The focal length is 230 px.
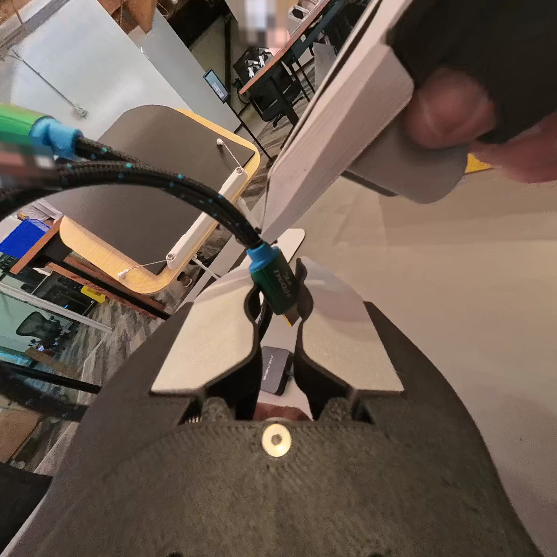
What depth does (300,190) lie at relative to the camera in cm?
7.8

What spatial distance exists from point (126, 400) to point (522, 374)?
0.269 m

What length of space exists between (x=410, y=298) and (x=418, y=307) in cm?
1.6

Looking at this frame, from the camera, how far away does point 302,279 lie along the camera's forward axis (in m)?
0.110

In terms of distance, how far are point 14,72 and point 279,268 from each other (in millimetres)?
5150

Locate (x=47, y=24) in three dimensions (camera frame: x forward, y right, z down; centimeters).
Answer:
(304.3, -301.3, -331.2)

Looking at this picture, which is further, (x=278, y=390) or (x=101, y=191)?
(x=101, y=191)

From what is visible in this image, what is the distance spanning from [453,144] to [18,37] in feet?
17.027

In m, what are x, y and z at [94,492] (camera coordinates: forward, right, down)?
(0.042, -0.033, 0.039)

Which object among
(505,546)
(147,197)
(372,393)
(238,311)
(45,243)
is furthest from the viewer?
(45,243)

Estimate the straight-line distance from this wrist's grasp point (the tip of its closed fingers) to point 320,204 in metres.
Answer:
0.418

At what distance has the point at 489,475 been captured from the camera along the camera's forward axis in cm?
4.7

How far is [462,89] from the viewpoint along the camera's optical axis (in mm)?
62

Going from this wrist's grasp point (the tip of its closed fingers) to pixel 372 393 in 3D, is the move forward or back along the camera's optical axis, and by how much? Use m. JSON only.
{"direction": "back", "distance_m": 0.081}

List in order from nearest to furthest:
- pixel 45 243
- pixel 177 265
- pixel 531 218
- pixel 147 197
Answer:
1. pixel 531 218
2. pixel 177 265
3. pixel 147 197
4. pixel 45 243

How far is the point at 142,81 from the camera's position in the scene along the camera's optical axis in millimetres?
3718

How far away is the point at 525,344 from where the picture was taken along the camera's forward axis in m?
0.194

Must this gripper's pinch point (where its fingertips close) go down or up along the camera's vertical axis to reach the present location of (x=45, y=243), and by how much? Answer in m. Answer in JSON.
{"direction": "up", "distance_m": 0.181}

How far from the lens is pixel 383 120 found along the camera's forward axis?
63 millimetres

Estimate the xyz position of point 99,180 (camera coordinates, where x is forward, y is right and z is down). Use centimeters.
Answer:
(7.1, -5.4, -3.0)

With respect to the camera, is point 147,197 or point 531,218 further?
point 147,197

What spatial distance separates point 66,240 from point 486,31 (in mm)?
539

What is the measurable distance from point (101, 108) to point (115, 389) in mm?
5033

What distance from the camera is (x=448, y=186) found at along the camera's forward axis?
3.39 inches

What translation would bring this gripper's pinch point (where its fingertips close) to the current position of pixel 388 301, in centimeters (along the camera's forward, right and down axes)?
(14.9, 13.7, 4.0)

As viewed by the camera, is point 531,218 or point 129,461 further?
point 531,218

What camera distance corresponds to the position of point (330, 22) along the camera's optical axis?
2.440 metres
